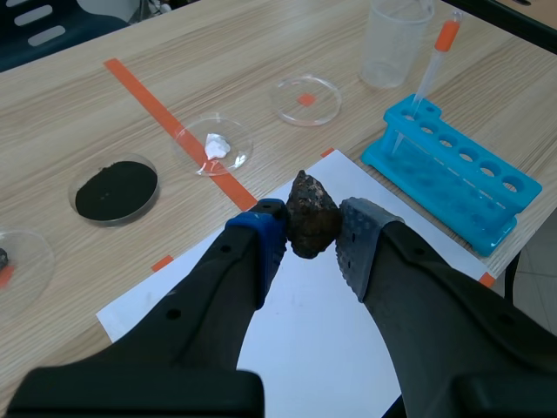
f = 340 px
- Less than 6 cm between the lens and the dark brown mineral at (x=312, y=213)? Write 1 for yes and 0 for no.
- 0
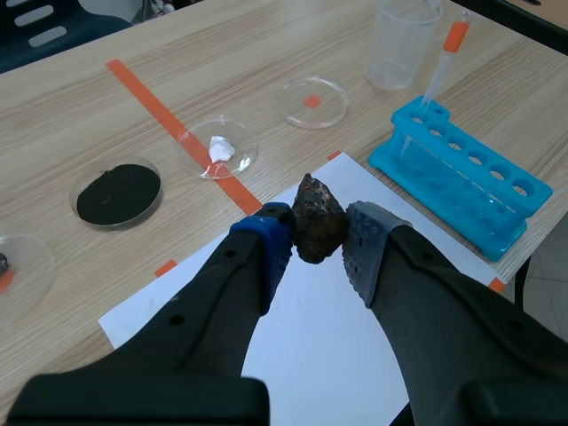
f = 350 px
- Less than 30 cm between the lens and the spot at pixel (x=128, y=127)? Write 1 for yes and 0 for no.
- 0
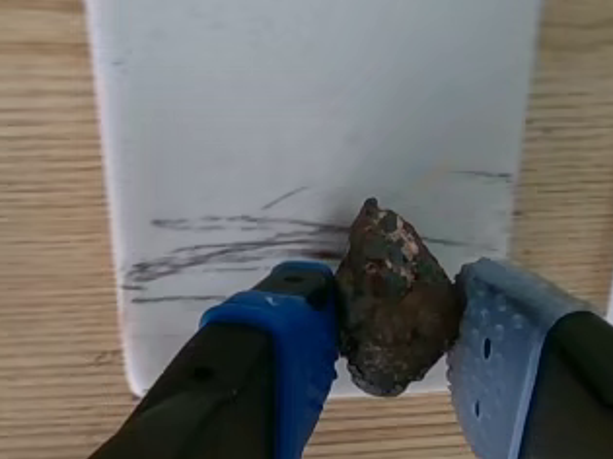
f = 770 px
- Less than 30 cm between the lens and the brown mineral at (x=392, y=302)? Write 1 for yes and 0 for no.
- 1
